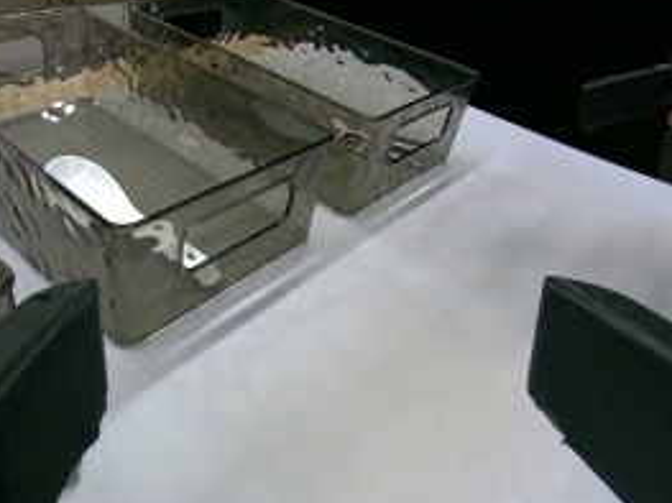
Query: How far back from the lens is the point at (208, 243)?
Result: 34.2 cm
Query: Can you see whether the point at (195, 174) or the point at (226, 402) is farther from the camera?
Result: The point at (195, 174)
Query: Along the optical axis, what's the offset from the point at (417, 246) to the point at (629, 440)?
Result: -31.2 cm
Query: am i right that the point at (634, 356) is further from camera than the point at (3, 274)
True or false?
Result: False
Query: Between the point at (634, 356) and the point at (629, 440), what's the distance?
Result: 1.2 cm
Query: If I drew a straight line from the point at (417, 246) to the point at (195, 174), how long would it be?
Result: 16.9 cm
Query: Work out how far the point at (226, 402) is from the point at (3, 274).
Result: 11.5 cm
